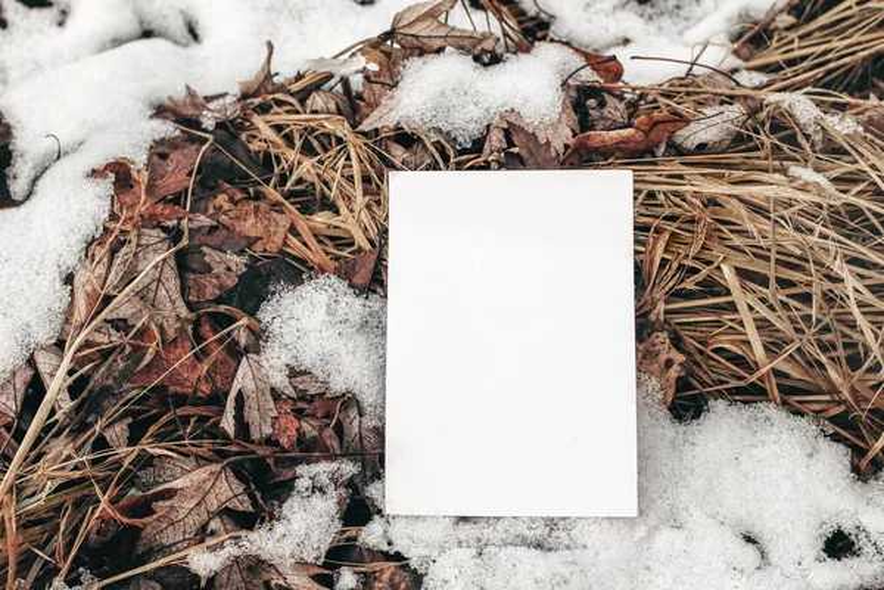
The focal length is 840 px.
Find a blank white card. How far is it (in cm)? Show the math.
Position in the image: (510, 345)
Opposite edges: (507, 514), (513, 171)
Apparent size = sqrt((513 - 507)^2 + (514 - 171)^2) = 343 px
Real size: about 17.9 cm
Distance from the camera = focal length * real size / apparent size = 840 * 17.9 / 343 = 43.8 cm
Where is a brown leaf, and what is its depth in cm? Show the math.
Position in the image: (625, 139)
Opposite edges: (565, 155), (688, 121)
Apparent size = sqrt((688 - 565)^2 + (155 - 121)^2) = 128 px
Real size: about 6.7 cm
Distance from the camera = focal length * real size / apparent size = 840 * 6.7 / 128 = 44.0 cm
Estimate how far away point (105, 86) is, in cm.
48.3
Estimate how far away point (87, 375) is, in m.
0.437
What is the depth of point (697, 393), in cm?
44.0
